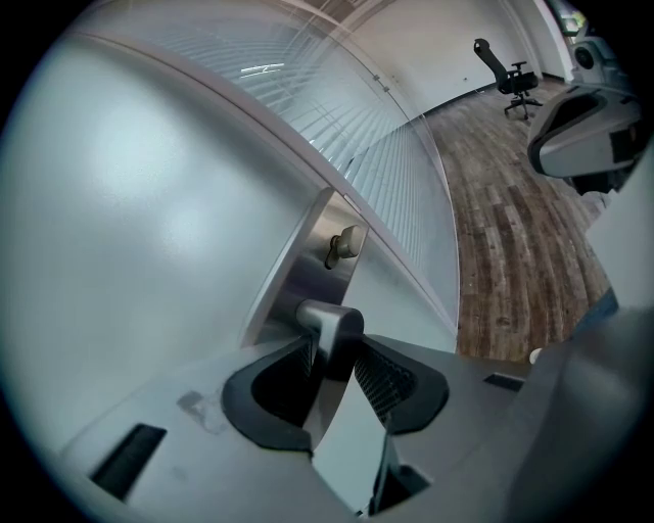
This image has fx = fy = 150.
Question: Tell me how far into the scene the spot at <261, 163> sits, measured from the camera. I need it in mm. A rough figure will do. Tell me briefly.
Answer: Roughly 154 mm from the viewpoint.

Question: Which one is farther, camera-wise: the spot at <248, 252> or the spot at <463, 206>? Tell me briefly.
Answer: Probably the spot at <463, 206>.

Question: depth from camera for the spot at <274, 140>
I need it in mm. A rough figure will do. Tell me briefly.
Answer: Roughly 147 mm.

Question: Distance between the spot at <281, 276> and the spot at <248, 252> please
I need it in mm. A rough figure will do. Tell me briefly.
Answer: Roughly 60 mm in a straight line.

Question: If I drew a straight line from the spot at <261, 163> to the spot at <208, 313>, how long would it be in mm? A rough figure will do. Tell me briefly.
Answer: Roughly 167 mm.

